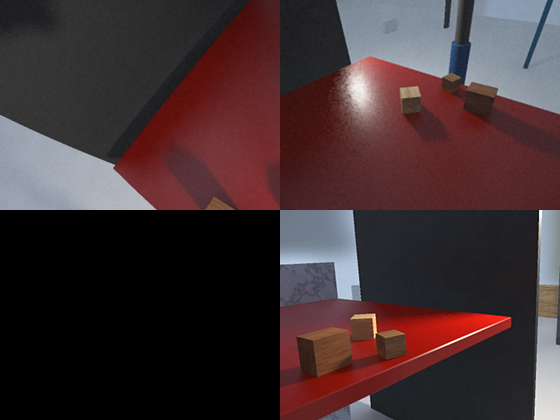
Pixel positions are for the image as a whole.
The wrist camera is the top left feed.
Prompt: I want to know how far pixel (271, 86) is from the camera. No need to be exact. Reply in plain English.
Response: The depth is 485 millimetres.

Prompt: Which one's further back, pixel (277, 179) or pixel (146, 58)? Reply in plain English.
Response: Pixel (146, 58).

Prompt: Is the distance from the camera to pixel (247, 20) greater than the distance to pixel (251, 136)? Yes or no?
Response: Yes

